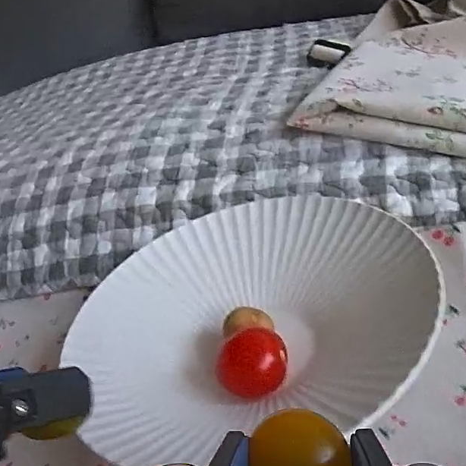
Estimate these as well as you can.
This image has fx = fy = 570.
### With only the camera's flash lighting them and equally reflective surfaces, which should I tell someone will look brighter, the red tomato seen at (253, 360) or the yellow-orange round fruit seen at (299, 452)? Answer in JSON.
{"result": "the yellow-orange round fruit"}

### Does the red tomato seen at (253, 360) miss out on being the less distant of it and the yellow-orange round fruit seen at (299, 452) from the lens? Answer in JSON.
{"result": "yes"}

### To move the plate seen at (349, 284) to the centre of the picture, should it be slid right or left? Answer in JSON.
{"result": "left"}

